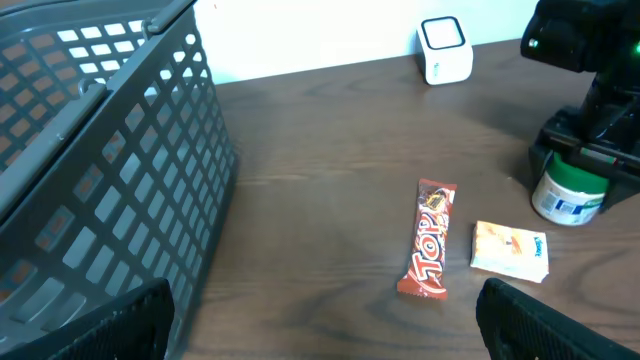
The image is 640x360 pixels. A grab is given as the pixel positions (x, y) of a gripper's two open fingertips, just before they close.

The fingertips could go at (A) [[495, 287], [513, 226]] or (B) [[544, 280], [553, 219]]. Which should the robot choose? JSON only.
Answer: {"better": "A", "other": "finger_hits_object"}

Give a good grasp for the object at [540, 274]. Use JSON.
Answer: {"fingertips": [[464, 262], [548, 277]]}

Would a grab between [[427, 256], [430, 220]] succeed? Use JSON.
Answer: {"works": false, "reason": "too_narrow"}

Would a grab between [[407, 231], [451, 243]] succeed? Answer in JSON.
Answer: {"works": true}

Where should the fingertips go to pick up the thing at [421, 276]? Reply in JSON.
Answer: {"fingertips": [[406, 229], [454, 237]]}

